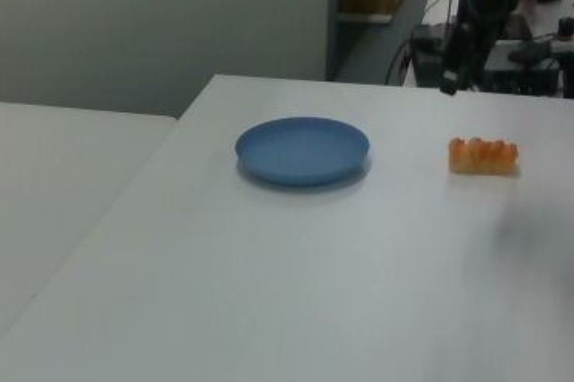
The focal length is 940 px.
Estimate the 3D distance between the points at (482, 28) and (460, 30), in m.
0.044
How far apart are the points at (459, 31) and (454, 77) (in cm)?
6.8
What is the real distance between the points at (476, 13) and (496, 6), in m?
0.025
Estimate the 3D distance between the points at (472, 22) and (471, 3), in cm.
2.4
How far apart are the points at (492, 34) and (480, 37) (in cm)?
4.7
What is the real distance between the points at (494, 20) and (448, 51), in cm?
8.9
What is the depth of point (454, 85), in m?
1.271
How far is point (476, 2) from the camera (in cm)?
121.0
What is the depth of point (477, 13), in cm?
121.5
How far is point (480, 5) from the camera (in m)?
1.208
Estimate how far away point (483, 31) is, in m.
1.240
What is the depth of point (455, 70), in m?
1.235
